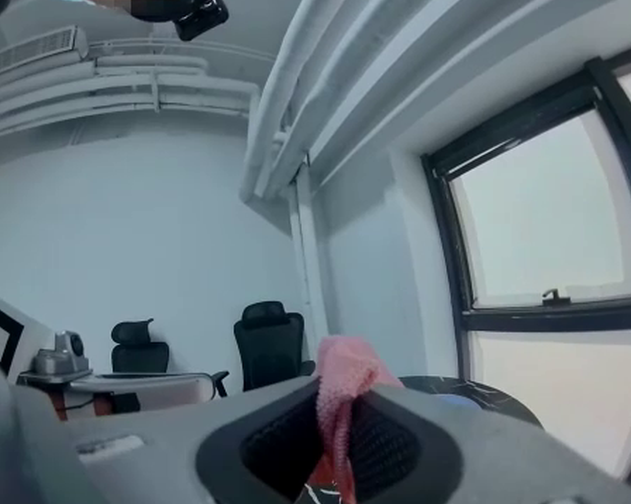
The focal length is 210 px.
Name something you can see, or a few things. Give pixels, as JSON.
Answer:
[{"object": "plate", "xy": [459, 401]}]

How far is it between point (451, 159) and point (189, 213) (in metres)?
1.727

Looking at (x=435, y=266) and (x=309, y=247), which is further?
(x=309, y=247)

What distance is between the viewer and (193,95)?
135.5 centimetres

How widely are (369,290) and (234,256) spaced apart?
1026 mm

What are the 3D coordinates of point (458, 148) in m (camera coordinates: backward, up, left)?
(-0.844, 0.519, -0.677)

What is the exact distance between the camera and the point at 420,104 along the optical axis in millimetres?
727

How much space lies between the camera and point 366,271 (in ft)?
3.711

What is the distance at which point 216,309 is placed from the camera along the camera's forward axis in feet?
4.671

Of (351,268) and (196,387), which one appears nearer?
(196,387)

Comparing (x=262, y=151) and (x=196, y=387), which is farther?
(x=262, y=151)

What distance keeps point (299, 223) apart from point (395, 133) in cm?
78.7

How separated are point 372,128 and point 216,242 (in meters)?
1.291

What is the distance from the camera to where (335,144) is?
4.027 ft

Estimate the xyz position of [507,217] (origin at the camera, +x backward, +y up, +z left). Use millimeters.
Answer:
(-721, 173, -846)

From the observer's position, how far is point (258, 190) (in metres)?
1.701

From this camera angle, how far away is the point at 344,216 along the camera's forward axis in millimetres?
1317

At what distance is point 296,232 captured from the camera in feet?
4.804
